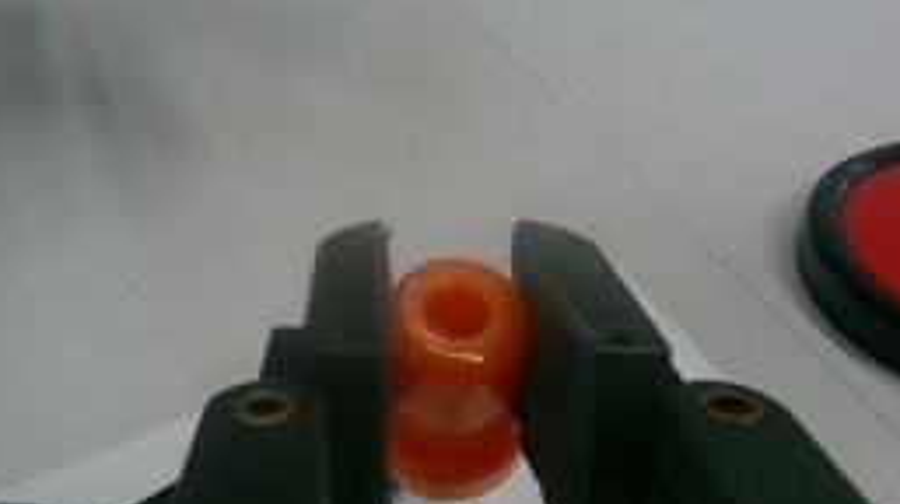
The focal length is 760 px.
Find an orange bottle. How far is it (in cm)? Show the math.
Location: (460, 320)
Opposite edges: (455, 499), (461, 261)
Size in the image = √((461 - 455)² + (499 - 261)²) = 238 px
Actual size ≈ 3.1 cm
Distance from the camera = focal length · actual size / size in the image = 760 · 3.1 / 238 = 9.9 cm
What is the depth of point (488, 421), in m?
0.10
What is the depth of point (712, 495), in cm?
6.0
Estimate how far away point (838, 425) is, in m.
0.15
